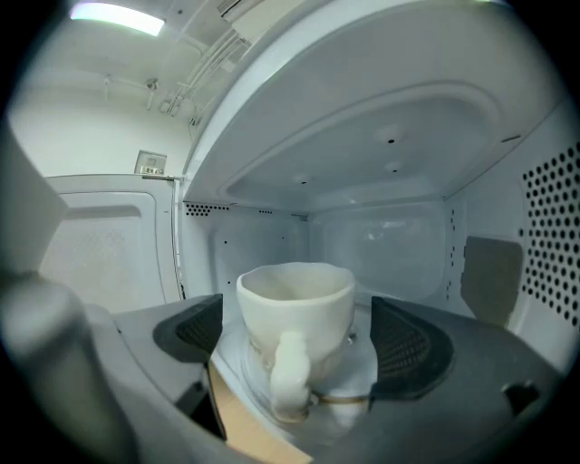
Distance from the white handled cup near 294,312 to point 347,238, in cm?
24.3
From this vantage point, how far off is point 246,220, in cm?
22.1
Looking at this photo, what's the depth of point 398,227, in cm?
21.2
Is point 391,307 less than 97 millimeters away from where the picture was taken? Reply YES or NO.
YES
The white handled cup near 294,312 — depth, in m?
0.071
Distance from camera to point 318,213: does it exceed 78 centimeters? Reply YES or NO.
NO
